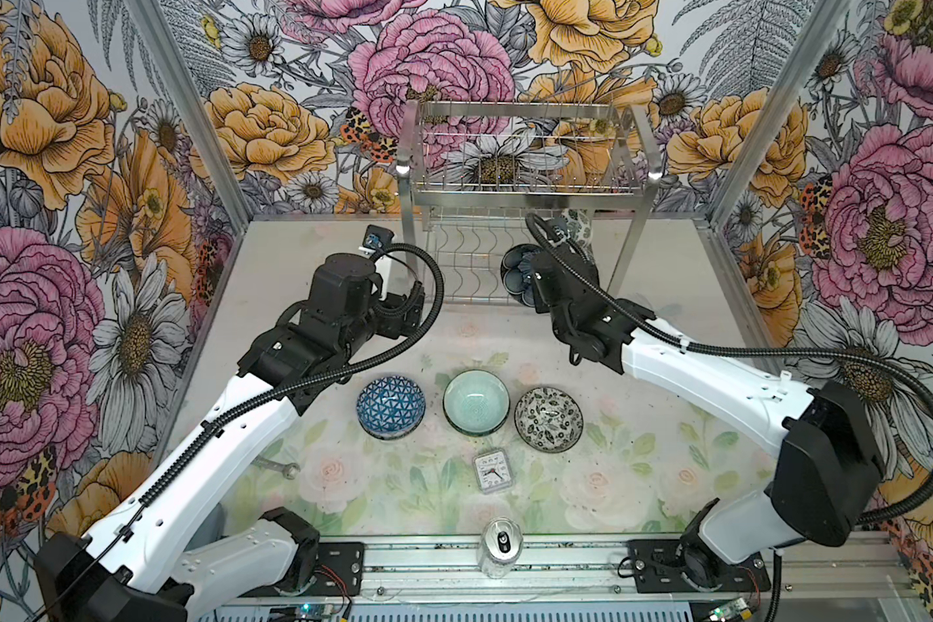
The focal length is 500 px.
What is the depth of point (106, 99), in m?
0.784
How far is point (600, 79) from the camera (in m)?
1.002
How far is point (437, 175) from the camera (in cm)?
116.6
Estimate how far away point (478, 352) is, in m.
1.001
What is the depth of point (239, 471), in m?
0.463
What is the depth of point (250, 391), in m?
0.475
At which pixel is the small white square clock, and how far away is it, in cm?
(493, 472), 82.6 cm
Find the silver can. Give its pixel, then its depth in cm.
(502, 539), 65.5 cm
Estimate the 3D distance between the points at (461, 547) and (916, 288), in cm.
79.5
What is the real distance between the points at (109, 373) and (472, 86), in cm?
81.8
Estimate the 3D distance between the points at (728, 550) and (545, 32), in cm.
86.5
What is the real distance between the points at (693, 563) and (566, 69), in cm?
85.5
